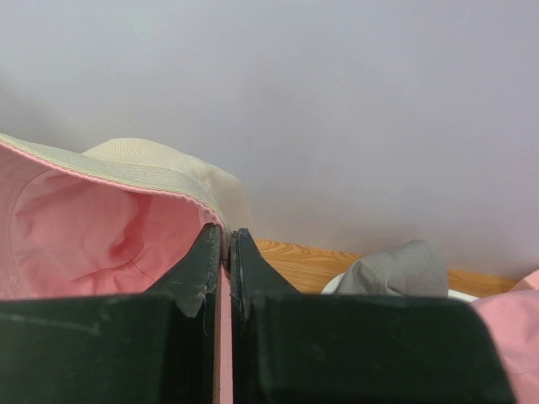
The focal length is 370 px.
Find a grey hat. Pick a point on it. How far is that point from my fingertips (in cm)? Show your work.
Where the fingertips would meet: pixel (228, 238), depth ≈ 14.9 cm
Grey hat: pixel (405, 270), depth ≈ 44.6 cm
Forward = object depth − fingertip depth = 44.6 − 14.9 = 29.7 cm
Right of the fingertips ≈ 21.2 cm
Down from the fingertips ≈ 7.4 cm
Total distance = √(forward² + right² + down²) = √(29.7² + 21.2² + 7.4²) = 37.2 cm
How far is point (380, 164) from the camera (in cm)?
45.5
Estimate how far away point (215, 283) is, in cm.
9.1
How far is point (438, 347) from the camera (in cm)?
3.1
